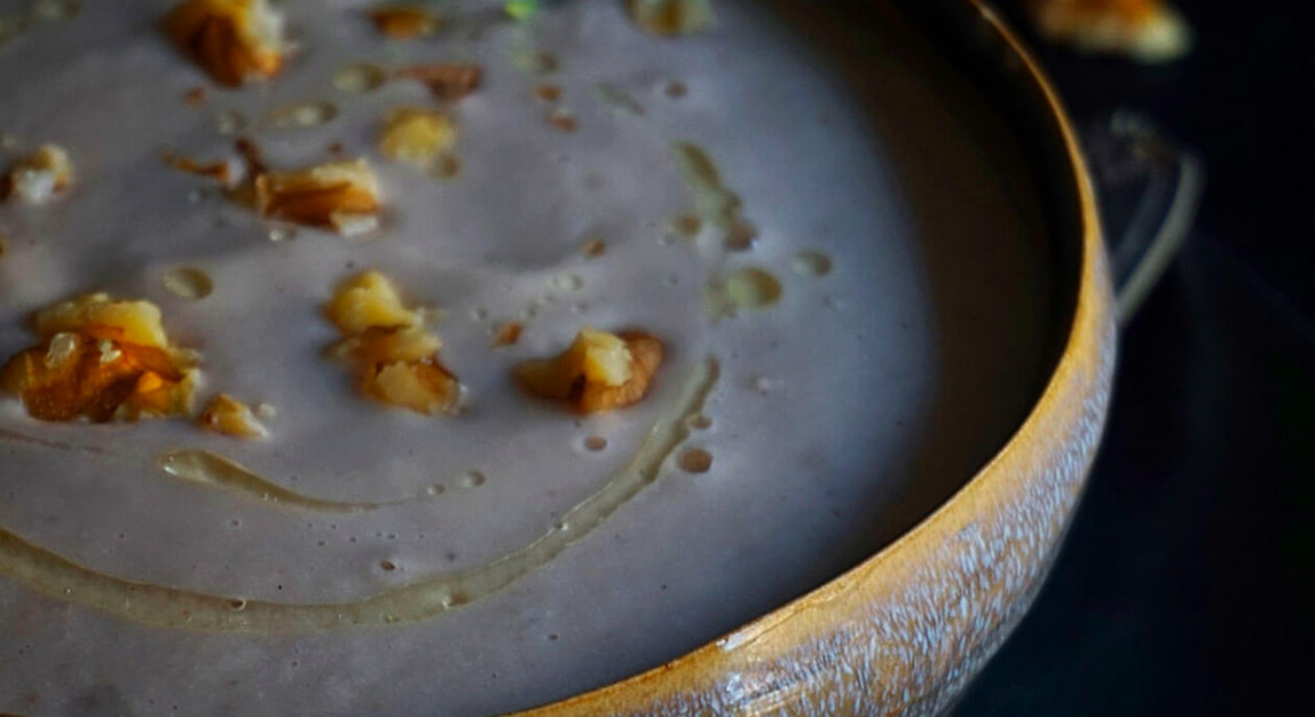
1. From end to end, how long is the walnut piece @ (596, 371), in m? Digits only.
0.014
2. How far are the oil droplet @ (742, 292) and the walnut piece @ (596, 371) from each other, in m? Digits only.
0.023
